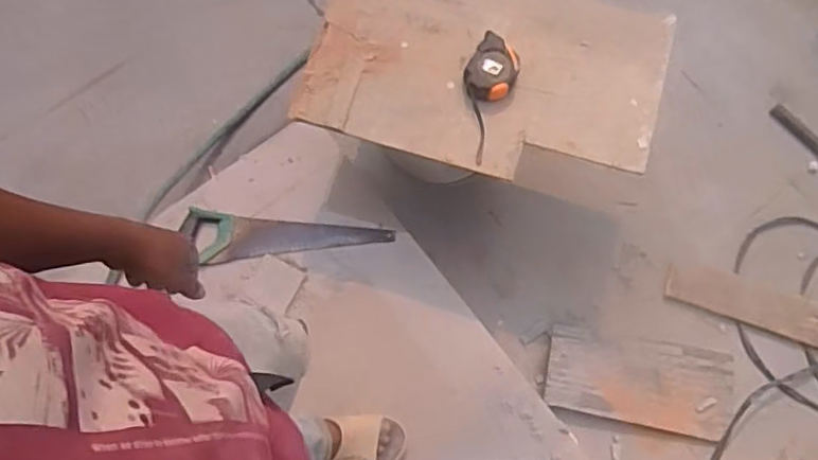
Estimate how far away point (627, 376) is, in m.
1.38
